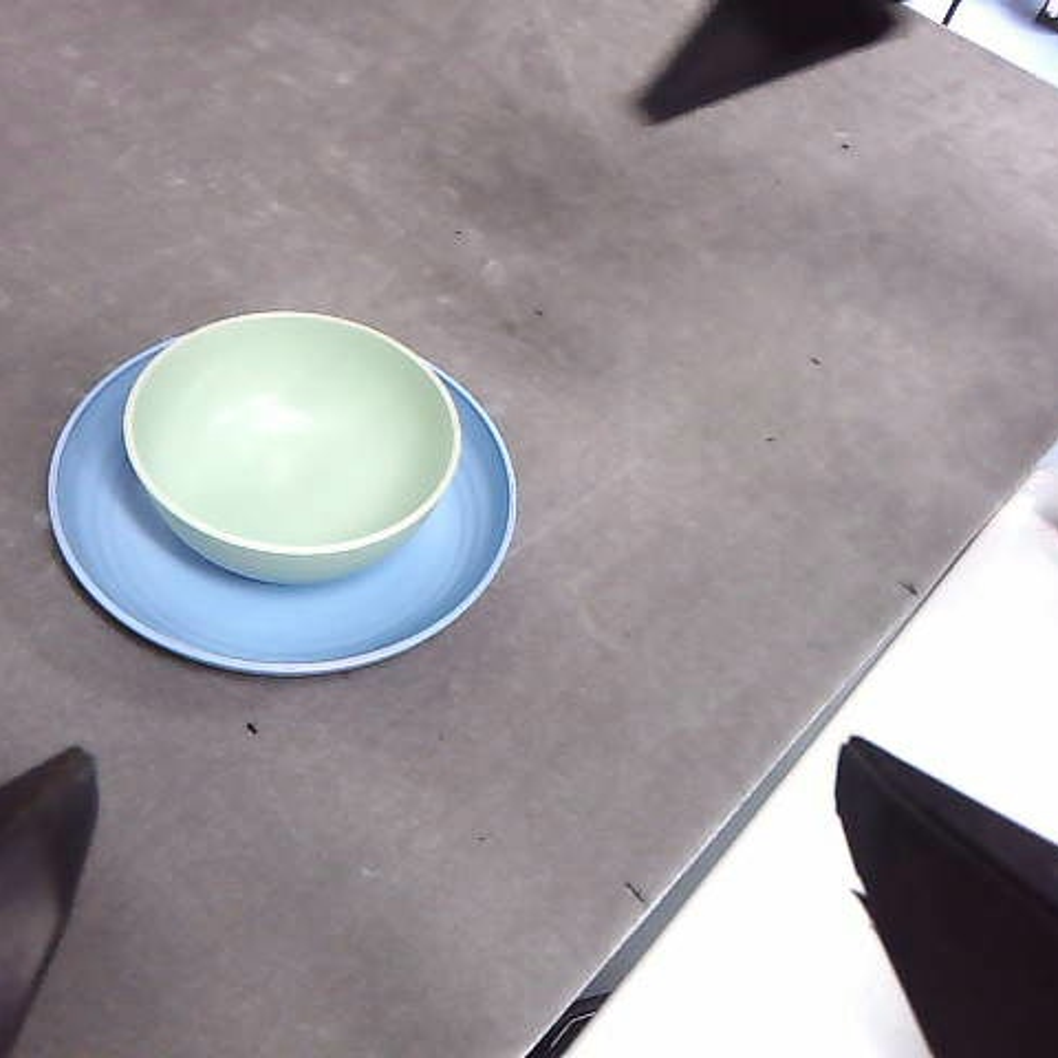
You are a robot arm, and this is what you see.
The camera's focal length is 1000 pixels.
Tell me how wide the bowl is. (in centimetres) 13.2cm
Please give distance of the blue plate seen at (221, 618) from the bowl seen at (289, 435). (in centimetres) 9.9cm
